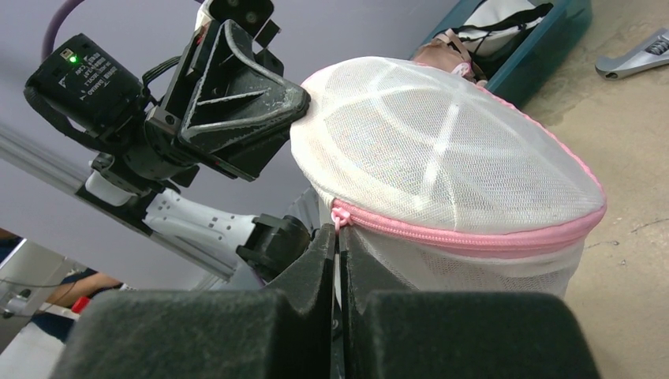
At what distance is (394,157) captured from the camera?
5.85 inches

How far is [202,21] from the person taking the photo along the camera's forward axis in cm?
25.1

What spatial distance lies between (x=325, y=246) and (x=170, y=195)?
0.484 metres

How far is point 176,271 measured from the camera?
100.6cm

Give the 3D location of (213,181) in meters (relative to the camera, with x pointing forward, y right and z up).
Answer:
(0.723, -0.270, 0.030)

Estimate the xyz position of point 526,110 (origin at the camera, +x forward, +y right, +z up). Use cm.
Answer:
(46.1, 25.2, 11.4)

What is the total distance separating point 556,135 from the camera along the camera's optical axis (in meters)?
0.405

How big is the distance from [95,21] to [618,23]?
76.0cm

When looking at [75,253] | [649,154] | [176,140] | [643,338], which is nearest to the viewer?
[176,140]

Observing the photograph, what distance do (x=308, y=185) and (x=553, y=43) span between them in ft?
1.714

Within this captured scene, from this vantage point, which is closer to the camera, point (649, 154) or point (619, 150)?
point (649, 154)

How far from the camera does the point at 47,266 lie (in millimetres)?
931

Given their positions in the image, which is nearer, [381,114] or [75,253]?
[381,114]

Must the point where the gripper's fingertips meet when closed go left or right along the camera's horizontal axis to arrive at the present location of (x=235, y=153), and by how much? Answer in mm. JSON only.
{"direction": "left", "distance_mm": 65}

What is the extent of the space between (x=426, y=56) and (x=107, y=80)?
47.1cm

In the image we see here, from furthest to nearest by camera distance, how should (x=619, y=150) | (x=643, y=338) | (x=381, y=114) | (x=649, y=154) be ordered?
(x=619, y=150)
(x=649, y=154)
(x=643, y=338)
(x=381, y=114)

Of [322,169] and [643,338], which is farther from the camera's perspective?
[643,338]

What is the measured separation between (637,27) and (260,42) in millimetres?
455

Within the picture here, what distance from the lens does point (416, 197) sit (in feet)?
0.454

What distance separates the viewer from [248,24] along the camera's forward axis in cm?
27.5

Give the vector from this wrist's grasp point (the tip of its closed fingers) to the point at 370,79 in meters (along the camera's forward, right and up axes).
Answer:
(0.026, 0.017, 0.074)

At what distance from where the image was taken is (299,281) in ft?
0.277

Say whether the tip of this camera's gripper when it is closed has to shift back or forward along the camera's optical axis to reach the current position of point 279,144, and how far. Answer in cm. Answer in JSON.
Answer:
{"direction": "forward", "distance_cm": 5.0}

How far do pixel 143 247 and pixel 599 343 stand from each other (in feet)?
3.308

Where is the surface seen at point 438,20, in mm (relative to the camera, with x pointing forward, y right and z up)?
(665, 190, 342)

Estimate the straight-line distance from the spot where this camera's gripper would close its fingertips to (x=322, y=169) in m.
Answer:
0.028

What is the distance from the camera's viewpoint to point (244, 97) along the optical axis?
197 millimetres
